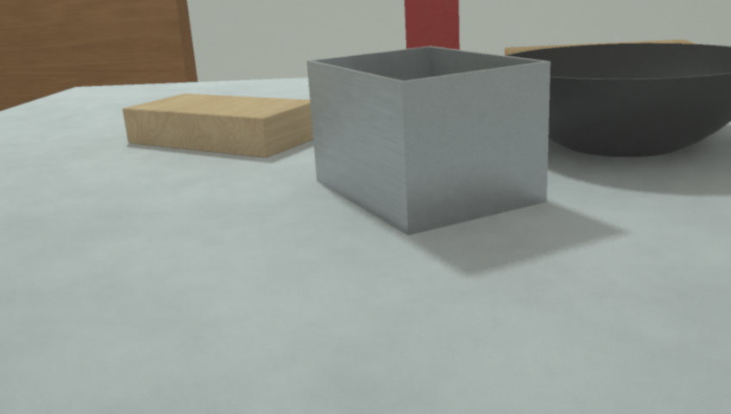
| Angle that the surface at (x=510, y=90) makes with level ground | 90° |
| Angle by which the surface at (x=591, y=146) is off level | 36° |
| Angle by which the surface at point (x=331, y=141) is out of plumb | 0° |
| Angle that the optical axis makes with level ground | 19° |
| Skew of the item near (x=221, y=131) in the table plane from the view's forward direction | 58° |
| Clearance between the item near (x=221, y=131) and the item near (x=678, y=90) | 5.9 inches |
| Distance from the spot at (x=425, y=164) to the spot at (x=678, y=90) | 6.9 inches |
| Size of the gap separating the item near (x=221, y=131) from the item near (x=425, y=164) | 3.3 inches |
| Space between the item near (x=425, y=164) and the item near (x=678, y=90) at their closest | 1.5 inches |
